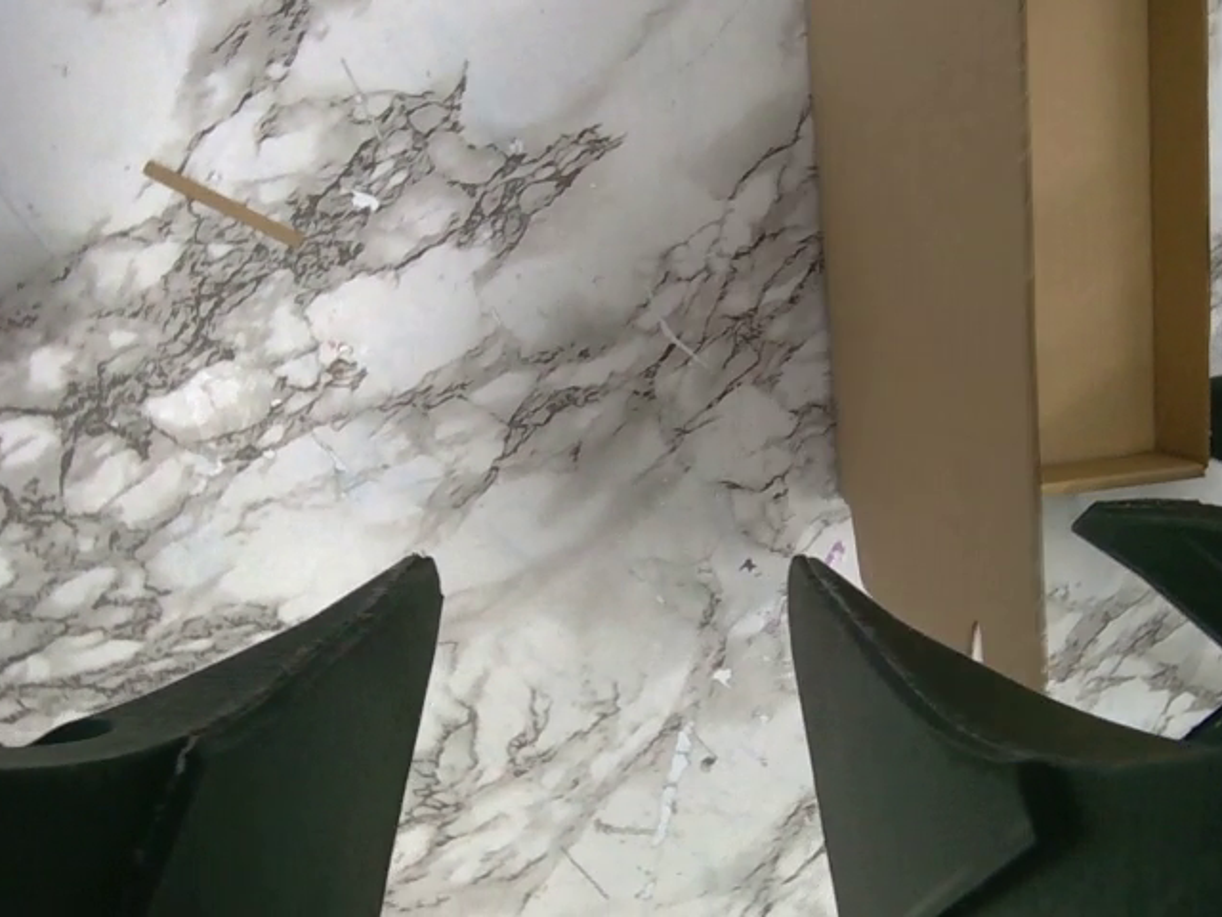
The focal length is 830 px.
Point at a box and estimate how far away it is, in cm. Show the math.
Position in the image: (1091, 363)
Edges: (832, 343), (1208, 340)
Apparent size = sqrt((1208 - 832)^2 + (343 - 340)^2) = 376 px
True size: about 14.9 cm
Distance from the camera = focal length * true size / apparent size = 830 * 14.9 / 376 = 32.9 cm
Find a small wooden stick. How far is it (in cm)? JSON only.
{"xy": [174, 180], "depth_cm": 26.1}
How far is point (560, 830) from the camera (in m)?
0.327
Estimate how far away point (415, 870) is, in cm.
31.3
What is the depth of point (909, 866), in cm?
8.3
